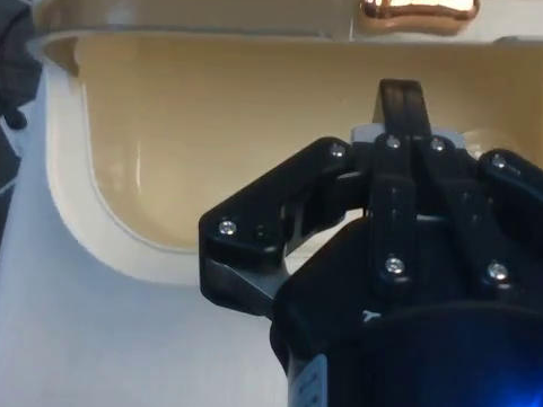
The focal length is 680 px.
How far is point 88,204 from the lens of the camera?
37.9cm

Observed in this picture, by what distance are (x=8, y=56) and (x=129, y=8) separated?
120.4 centimetres

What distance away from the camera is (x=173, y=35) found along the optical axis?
10.65 inches

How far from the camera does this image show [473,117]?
1.708 feet

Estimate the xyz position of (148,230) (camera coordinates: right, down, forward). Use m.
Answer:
(-0.080, 0.018, 0.450)

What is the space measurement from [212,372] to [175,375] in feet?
0.09

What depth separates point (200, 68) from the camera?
0.52 meters

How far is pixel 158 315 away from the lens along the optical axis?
52.0 centimetres

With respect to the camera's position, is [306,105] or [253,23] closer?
[253,23]

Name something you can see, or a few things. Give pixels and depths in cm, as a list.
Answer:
- handle (419, 7): 25.8 cm

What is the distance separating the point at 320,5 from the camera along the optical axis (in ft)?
0.86

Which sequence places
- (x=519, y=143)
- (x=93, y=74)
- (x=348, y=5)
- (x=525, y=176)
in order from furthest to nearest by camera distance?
(x=519, y=143)
(x=93, y=74)
(x=348, y=5)
(x=525, y=176)

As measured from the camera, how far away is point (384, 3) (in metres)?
0.26

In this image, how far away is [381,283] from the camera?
0.446ft

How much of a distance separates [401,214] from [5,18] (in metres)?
1.37

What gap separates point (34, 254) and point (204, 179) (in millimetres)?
139

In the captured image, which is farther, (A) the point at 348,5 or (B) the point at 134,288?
(B) the point at 134,288

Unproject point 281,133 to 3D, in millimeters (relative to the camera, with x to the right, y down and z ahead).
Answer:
(8, -53, 523)
